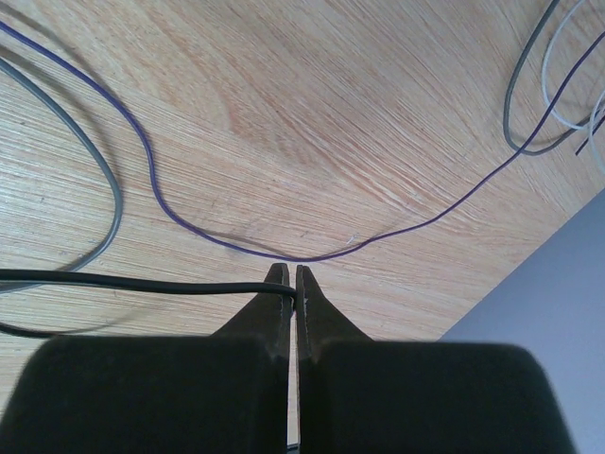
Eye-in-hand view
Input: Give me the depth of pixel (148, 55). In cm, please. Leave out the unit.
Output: 12.0
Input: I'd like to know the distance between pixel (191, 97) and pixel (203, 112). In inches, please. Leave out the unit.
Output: 0.3
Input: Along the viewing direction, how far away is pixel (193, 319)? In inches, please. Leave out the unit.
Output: 8.5
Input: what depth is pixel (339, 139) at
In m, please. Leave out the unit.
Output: 0.174
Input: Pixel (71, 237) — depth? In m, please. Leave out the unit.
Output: 0.151
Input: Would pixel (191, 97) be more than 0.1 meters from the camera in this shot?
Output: Yes.
